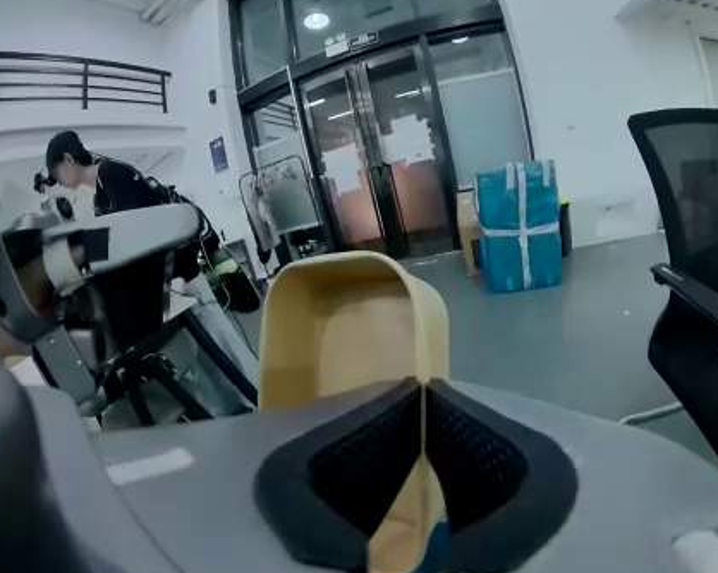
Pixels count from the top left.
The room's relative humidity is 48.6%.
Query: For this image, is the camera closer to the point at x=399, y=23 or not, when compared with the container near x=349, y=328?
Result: No
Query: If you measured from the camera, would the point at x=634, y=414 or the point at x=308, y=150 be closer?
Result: point at x=634, y=414
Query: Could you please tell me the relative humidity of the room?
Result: The room's relative humidity is 48.6%.
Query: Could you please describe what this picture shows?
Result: A gripper holds the edge of a tilted, open container in a white-walled room with glass doors, while a person in dark clothing leans forward on the left.
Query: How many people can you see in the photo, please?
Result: There is one person in the photo.
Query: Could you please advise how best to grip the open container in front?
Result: Pinch its rim gently.
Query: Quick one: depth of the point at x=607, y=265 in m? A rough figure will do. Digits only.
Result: 1.4
